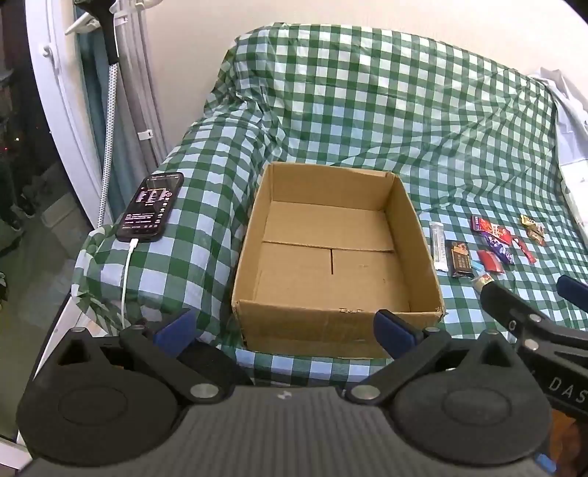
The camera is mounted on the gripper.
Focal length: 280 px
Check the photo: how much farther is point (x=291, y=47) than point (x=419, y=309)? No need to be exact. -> 25 centimetres
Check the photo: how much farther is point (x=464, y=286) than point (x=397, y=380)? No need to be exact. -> 42 centimetres
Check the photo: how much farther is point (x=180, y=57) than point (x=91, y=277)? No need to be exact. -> 50 centimetres
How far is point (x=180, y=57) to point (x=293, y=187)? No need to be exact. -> 74 centimetres
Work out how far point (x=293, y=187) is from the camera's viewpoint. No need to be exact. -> 59 centimetres
